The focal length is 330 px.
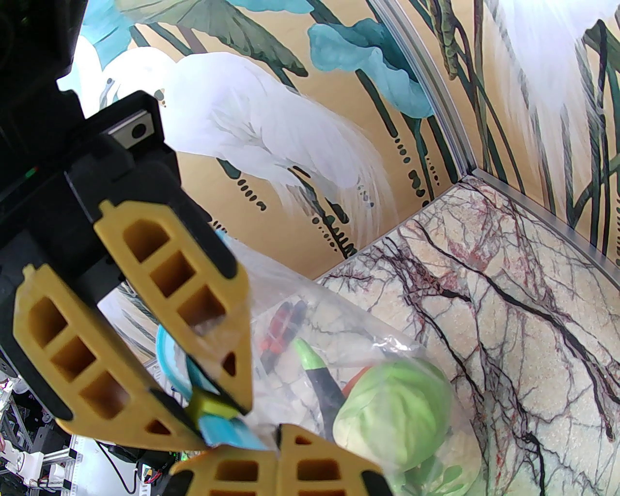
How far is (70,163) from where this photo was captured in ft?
0.260

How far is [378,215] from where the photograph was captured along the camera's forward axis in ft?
2.070

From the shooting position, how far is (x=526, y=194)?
0.422 metres

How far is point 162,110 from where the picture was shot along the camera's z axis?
48.4 centimetres

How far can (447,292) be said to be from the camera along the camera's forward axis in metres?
0.404

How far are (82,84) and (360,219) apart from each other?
0.591 meters

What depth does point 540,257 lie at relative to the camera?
1.072 ft

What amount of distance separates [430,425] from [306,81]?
510mm

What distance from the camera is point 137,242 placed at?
79mm

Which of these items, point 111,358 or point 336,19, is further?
point 336,19

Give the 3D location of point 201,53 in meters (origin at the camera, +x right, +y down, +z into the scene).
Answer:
(-0.126, -0.321, 0.444)

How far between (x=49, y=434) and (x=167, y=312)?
2719 millimetres

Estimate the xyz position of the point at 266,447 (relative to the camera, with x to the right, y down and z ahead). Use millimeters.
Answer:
(-3, 49, 70)

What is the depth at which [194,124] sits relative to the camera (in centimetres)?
50.5

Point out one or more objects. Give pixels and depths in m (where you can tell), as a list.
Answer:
- green cabbage (392, 417): 0.188 m
- dark eggplant (324, 382)

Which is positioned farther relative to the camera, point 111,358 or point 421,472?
point 421,472

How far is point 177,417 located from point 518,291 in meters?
0.419
